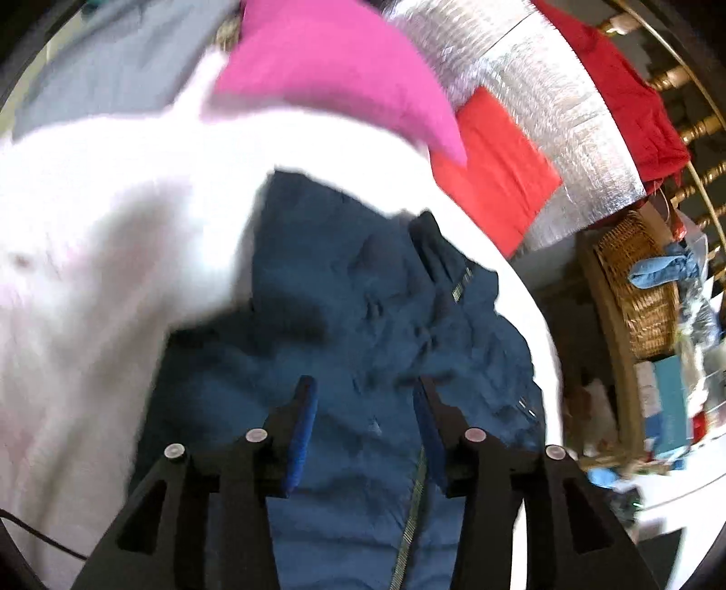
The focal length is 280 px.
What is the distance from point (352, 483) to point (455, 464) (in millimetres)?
148

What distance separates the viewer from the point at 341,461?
18.5 cm

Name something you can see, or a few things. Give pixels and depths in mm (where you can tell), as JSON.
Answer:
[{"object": "white bed cover", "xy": [91, 272]}, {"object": "pink pillow", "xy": [326, 68]}, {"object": "navy jacket", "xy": [371, 326], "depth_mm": 252}]

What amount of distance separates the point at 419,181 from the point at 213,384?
1.384 feet

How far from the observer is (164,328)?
0.514ft

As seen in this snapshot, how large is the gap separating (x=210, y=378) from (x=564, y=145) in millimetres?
1001

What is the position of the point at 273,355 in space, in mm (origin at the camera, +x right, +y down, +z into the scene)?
(-60, 30, 181)

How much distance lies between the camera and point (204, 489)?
0.199ft

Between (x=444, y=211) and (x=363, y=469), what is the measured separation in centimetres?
47.0

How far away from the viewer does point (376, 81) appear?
237mm

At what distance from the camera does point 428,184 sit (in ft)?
1.515

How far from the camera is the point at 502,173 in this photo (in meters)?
0.616

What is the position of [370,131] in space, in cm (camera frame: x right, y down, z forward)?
(1.2, -25.9, 34.4)

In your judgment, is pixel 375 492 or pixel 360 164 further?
pixel 360 164

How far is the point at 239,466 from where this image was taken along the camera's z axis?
0.200 ft

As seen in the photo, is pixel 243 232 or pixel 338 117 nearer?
pixel 243 232

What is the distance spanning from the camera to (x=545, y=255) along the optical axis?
0.910m

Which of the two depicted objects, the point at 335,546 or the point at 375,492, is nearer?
the point at 335,546
